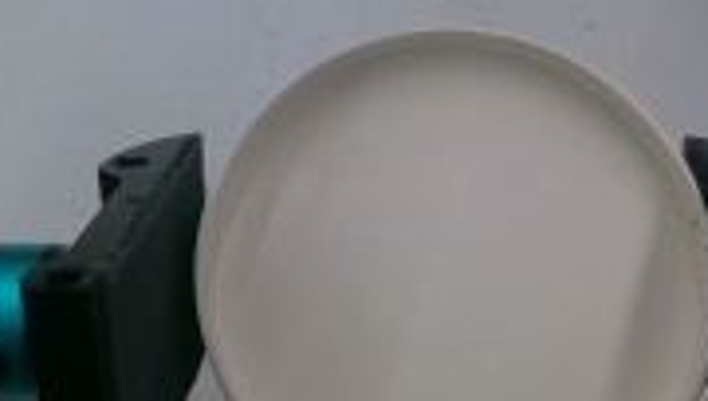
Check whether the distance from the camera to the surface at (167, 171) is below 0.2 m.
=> yes
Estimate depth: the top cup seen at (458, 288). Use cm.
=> Estimated at 8.1 cm.
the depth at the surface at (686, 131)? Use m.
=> Estimated at 0.300 m.
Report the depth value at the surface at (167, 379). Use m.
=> That's 0.087 m.
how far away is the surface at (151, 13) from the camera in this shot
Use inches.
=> Its depth is about 12.2 in.
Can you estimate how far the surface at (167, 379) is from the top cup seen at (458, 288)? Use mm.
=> They're about 31 mm apart.
